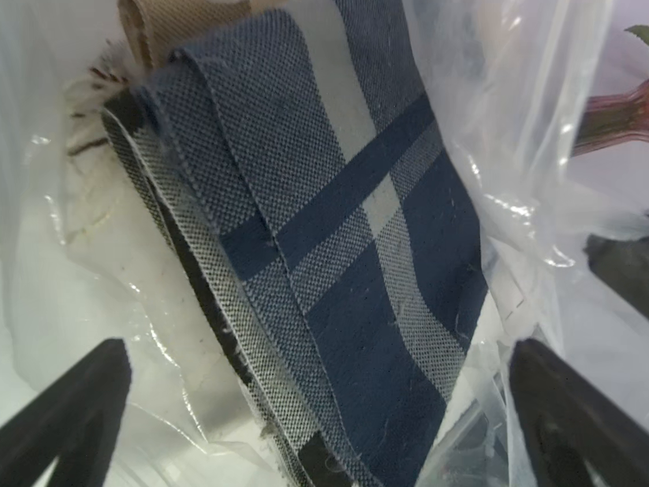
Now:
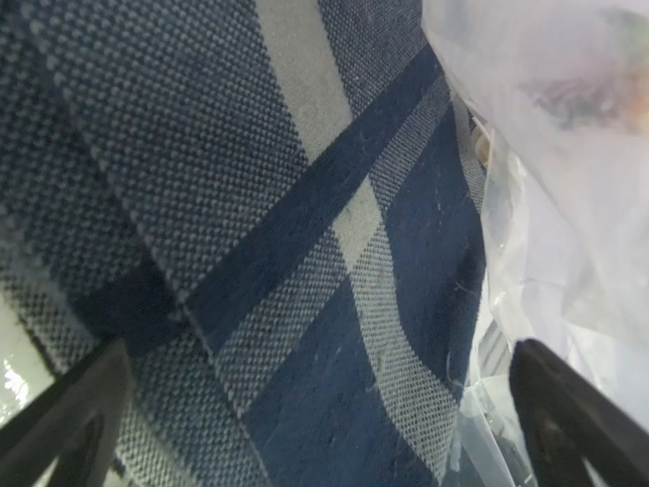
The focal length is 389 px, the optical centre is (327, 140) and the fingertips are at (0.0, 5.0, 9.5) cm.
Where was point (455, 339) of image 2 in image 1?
[464, 305]
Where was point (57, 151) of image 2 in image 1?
[216, 150]
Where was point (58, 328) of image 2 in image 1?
[213, 250]
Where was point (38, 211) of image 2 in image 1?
[208, 181]
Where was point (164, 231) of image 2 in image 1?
[265, 196]
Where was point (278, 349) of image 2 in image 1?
[327, 278]
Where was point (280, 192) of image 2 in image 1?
[328, 179]
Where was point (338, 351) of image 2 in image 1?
[366, 291]
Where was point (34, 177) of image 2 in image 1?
[206, 163]
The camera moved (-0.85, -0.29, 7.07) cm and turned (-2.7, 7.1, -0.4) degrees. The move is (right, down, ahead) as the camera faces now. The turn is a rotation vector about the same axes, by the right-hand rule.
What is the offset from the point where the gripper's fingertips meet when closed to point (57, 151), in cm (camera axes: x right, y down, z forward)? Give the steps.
Same point in image 1: (216, 150)
Lens distortion: small
With the camera's turn undone = (216, 150) rotated by (2.7, -7.1, 0.4) degrees = (162, 131)
Disparity in x = 162 − 57 = 105 px
Pixels from centre = 162 − 327 = -165 px
Depth = (focal length × move right − pixels from centre × move ahead) ÷ disparity = (389 × (-0.85) − (-165) × 7.07) ÷ 105 = (-330.65 − (-1166.55)) ÷ 105 = 835.9 ÷ 105 = 8.0 cm
Right of the camera = (x − centre x) × depth ÷ focal length = (57 − 327) × 8.0 ÷ 389 = -5.6 cm
Down from the camera = (y − centre y) × depth ÷ focal length = (151 − 140) × 8.0 ÷ 389 = 0.2 cm
Offset = (right, down, depth) − fingertips = (-5.6, 0.2, 8.0) − (0.0, 5.0, 9.5) = (-5.6, -4.8, -1.5) cm
Between the fingers? no
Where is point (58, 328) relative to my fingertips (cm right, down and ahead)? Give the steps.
Same point in image 1: (213, 250)
Lens distortion: small
With the camera's turn undone = (213, 250) rotated by (2.7, -7.1, 0.4) degrees = (159, 234)
Disparity in x = 159 − 58 = 101 px
Pixels from centre = 159 − 327 = -168 px
Depth = (focal length × move right − pixels from centre × move ahead) ÷ disparity = (389 × (-0.85) − (-168) × 7.07) ÷ 101 = (-330.65 − (-1187.76)) ÷ 101 = 857.11 ÷ 101 = 8.5 cm
Right of the camera ≈ -5.9 cm
Down from the camera ≈ 3.9 cm
Offset = (right, down, depth) − fingertips = (-5.9, 3.9, 8.5) − (0.0, 5.0, 9.5) = (-5.9, -1.1, -1.0) cm
Between the fingers? no
